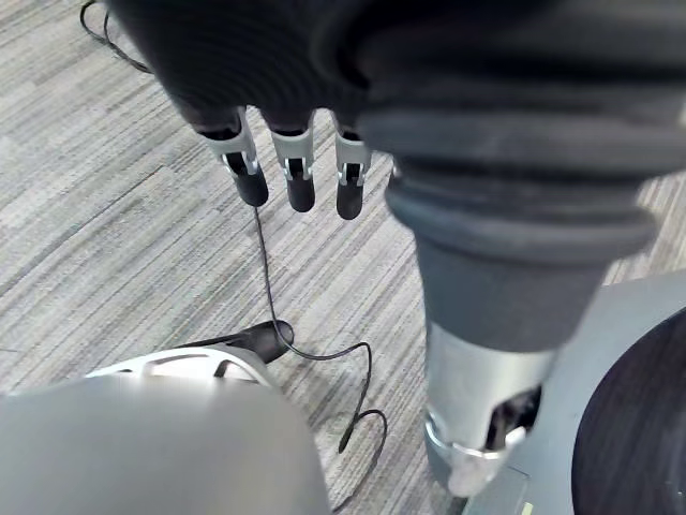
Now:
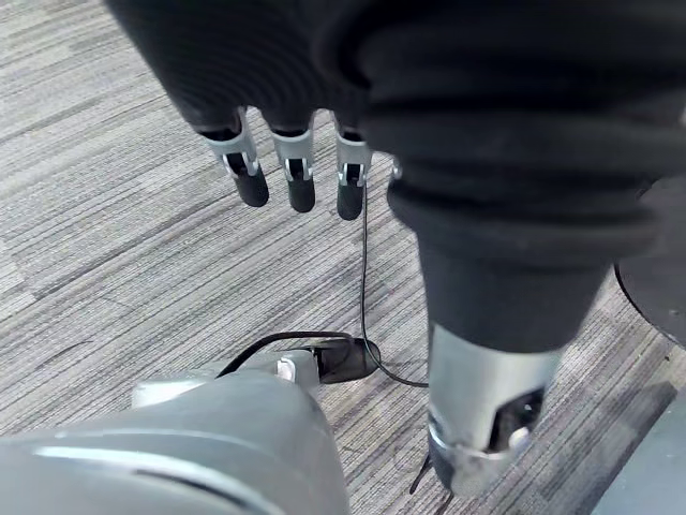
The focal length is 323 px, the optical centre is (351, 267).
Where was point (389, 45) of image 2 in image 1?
on the gripper
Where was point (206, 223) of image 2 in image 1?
[84, 249]
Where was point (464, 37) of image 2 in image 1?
on the gripper
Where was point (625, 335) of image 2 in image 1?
hidden
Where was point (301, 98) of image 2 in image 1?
on the gripper
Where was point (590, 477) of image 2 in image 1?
hidden
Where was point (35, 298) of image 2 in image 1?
out of view
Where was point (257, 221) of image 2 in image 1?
[141, 235]
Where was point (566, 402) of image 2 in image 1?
hidden
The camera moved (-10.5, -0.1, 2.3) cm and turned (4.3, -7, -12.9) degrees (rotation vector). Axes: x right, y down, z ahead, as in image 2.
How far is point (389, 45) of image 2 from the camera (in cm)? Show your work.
Same point in image 1: it moves with the camera, so can't triangulate
Estimated depth ≈ 4.8 cm
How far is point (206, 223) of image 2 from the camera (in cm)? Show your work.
Same point in image 1: (84, 249)
Lens distortion: small
With the camera's turn undone = (84, 249) rotated by (-4.3, 7, 12.9) degrees = (153, 224)
Parallax in x = 153 - 206 = -53 px
Pixels from centre = 153 - 351 = -198 px
Depth = (focal length · move right - pixels from centre · move ahead) / parallax = (323 · (-10.5) - (-198) · 2.3) / (-53) = (-3391.5 - (-455.4)) / (-53) = -2936.1 / (-53) = 55.4 cm
